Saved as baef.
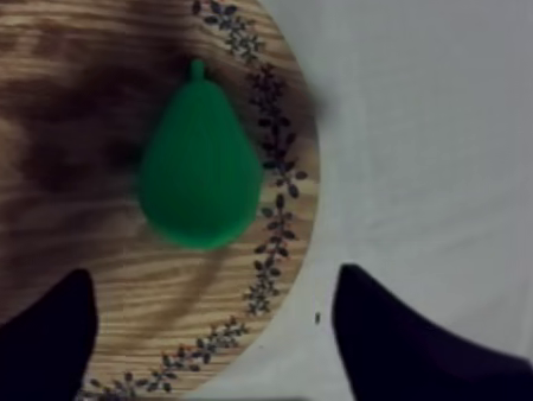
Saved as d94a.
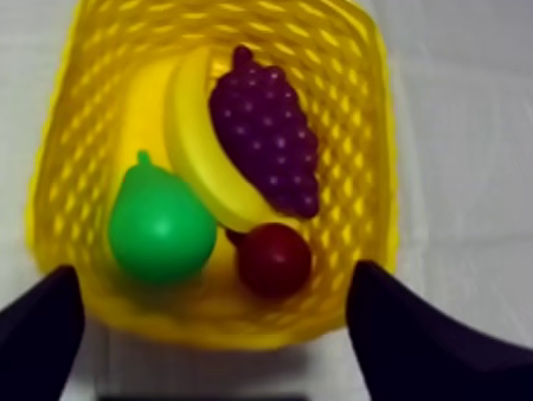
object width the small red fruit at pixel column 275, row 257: 4.3 cm
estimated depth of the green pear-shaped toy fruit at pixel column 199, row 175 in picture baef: 20.3 cm
